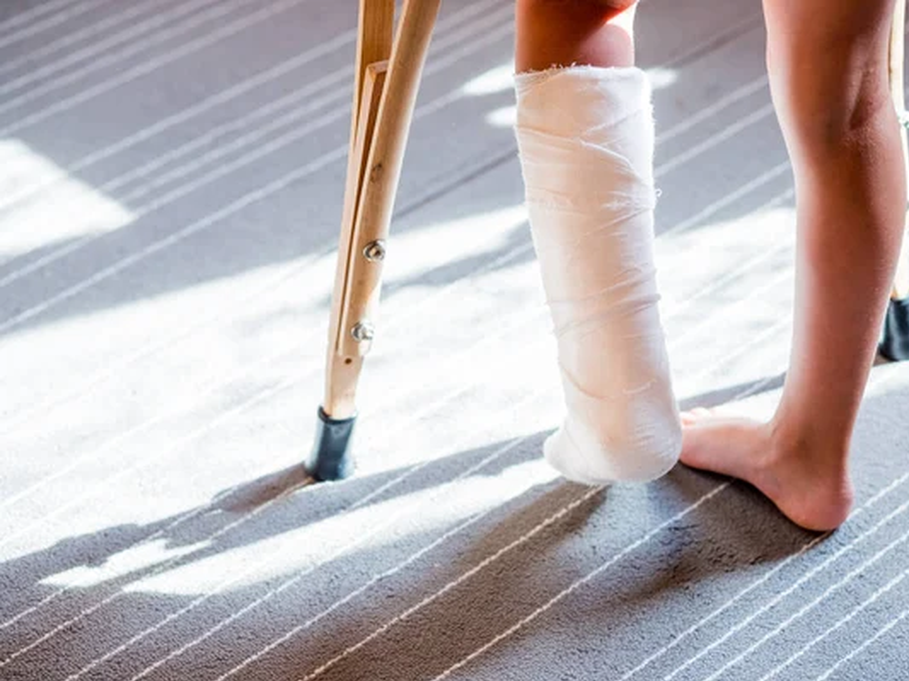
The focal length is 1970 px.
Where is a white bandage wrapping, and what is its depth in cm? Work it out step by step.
Location: (601, 268)
Edges: (577, 67), (625, 480)
Span in the image = √((625 - 577)² + (480 - 67)²) = 416 px
Real span ≈ 28.1 cm
Distance from the camera = focal length · real span / span in the image = 1970 · 28.1 / 416 = 133.1 cm
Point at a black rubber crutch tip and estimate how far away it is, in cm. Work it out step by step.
Location: (331, 449)
Edges: (326, 480), (335, 420)
Span in the image = √((335 - 326)² + (480 - 420)²) = 61 px
Real span ≈ 4.8 cm
Distance from the camera = focal length · real span / span in the image = 1970 · 4.8 / 61 = 155.0 cm
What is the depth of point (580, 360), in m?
1.351
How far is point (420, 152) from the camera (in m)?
1.973
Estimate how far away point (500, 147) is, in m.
1.989
